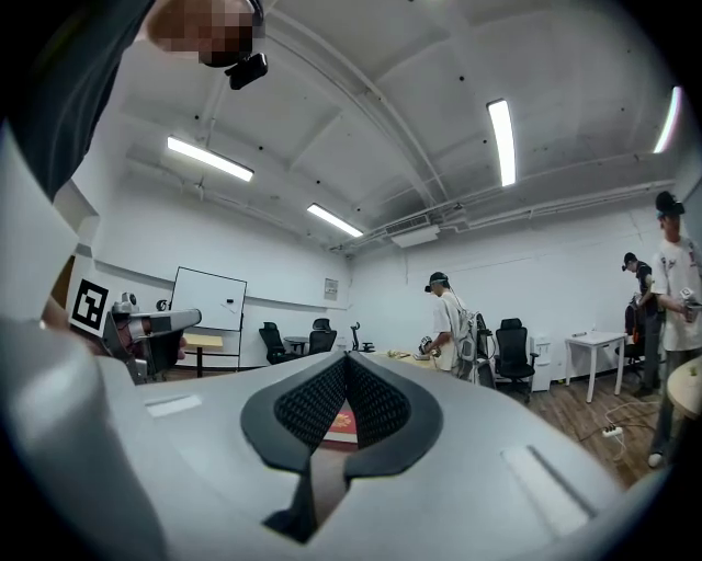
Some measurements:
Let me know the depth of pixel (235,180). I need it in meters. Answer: 2.448
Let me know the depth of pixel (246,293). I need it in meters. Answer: 2.963
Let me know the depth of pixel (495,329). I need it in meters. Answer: 2.268
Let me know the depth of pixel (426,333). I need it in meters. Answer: 3.172
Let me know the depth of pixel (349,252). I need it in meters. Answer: 5.045
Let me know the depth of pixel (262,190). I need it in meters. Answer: 2.776
